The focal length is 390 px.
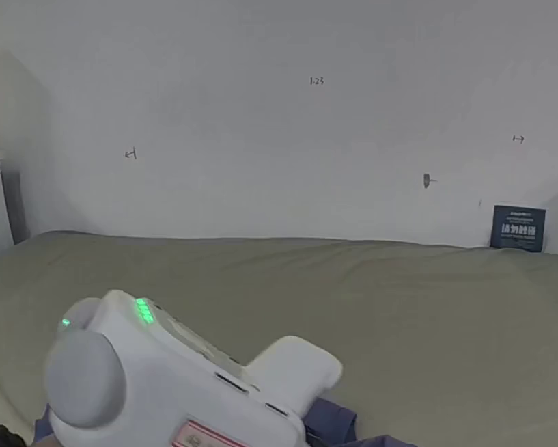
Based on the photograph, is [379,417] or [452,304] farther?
[452,304]

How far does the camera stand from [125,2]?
3.910 ft

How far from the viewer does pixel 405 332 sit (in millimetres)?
607

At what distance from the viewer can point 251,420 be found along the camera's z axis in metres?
0.154

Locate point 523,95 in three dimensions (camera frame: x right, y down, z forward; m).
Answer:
(0.683, -0.411, 0.955)

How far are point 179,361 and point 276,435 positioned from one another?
0.057 metres

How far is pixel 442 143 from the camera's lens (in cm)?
105.7

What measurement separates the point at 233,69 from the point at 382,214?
0.643 meters

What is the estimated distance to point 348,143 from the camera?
112.8cm

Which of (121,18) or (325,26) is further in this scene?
(121,18)

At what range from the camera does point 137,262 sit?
3.373 feet

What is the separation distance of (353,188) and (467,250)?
386 mm

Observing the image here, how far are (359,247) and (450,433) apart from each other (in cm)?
69.4

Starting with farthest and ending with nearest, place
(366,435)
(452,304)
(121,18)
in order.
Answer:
(121,18) → (452,304) → (366,435)

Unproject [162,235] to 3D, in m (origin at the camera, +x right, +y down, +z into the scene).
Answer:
(-0.413, 0.031, 1.355)

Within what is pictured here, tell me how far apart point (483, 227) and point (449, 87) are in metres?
0.444

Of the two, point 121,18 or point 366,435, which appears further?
point 121,18

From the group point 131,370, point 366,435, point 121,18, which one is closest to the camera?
point 131,370

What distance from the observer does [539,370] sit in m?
0.455

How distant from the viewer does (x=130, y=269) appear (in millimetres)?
978

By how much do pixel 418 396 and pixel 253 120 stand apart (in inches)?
37.17

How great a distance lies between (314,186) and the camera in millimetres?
1183

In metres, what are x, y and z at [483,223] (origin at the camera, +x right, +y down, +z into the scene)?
(0.621, -0.015, 1.075)
